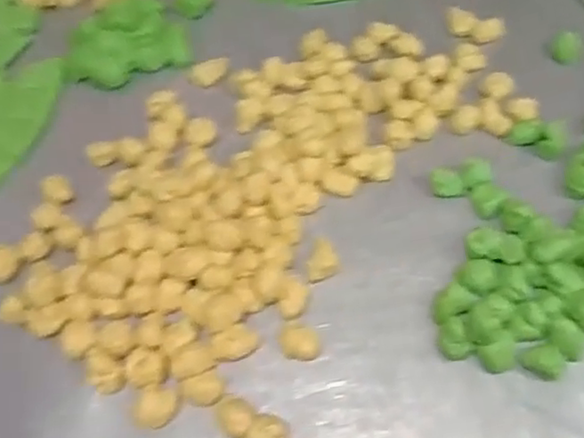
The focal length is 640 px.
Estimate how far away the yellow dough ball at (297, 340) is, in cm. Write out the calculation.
Opposite edges: (279, 341), (320, 342)
Real span ~ 3.4 cm
Span in pixels = sqrt((320 - 279)**2 + (342 - 341)**2) = 41 px
Distance = focal length * real span / span in pixels = 640 * 3.4 / 41 = 53.1 cm
